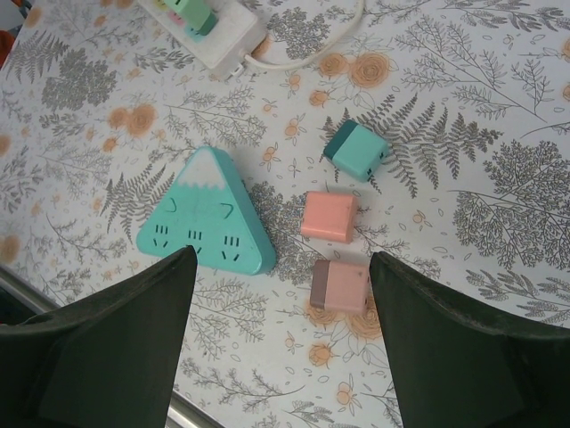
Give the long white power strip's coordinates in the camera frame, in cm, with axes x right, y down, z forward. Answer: (-5.4, -20.0, 38.9)
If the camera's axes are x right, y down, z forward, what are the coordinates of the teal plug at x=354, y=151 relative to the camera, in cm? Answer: (6.0, -5.4, 31.0)
